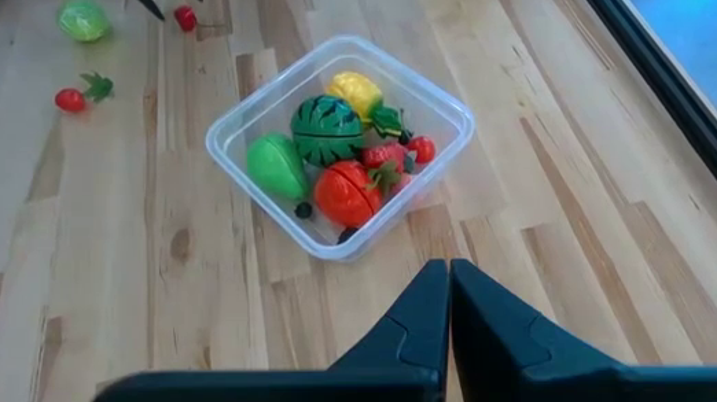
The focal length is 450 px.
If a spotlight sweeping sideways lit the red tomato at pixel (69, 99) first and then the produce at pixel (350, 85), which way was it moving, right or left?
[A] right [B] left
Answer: A
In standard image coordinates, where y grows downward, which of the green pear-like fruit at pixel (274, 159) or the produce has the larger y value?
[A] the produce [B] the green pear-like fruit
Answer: B
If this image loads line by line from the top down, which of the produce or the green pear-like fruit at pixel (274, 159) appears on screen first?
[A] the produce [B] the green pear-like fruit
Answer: A
